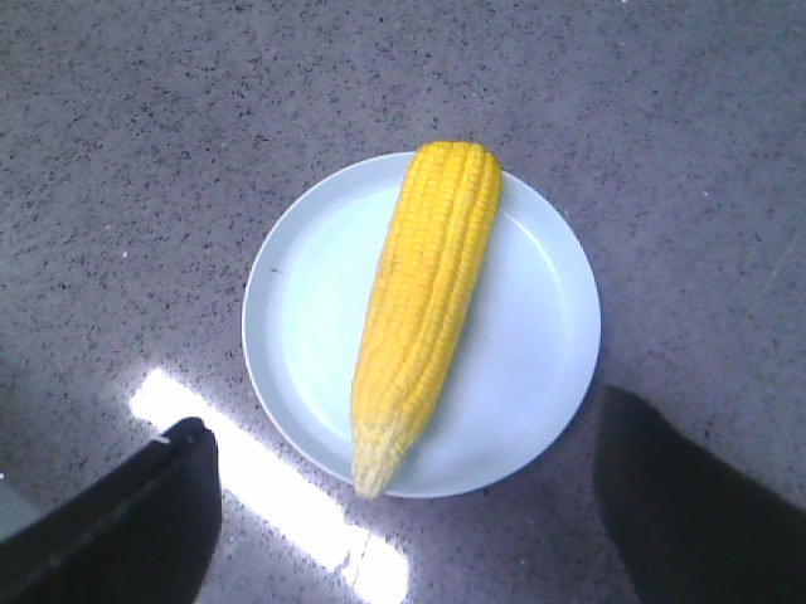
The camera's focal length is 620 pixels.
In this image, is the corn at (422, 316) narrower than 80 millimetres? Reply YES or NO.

YES

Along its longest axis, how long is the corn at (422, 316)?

7.1 inches

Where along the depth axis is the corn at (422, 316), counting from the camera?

11.5 inches

